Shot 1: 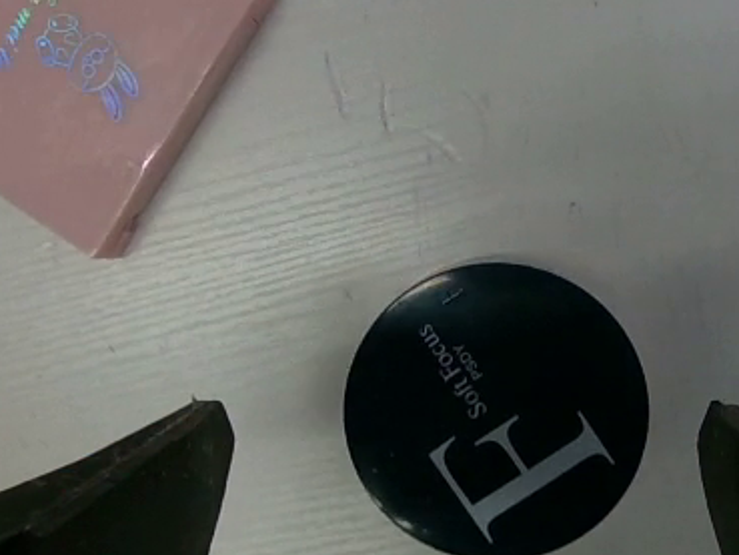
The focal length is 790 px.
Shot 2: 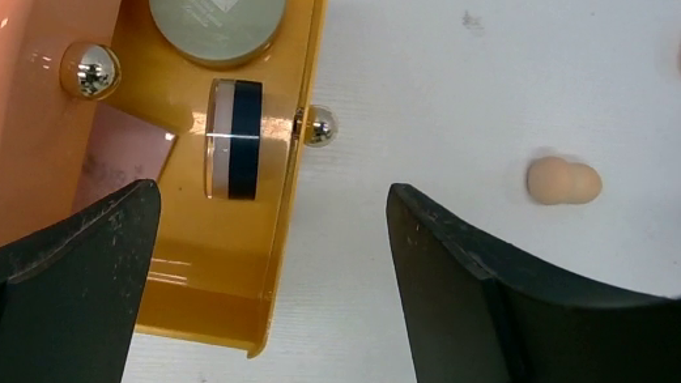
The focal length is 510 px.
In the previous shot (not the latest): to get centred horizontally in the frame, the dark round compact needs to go left.
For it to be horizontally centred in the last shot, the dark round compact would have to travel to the right.
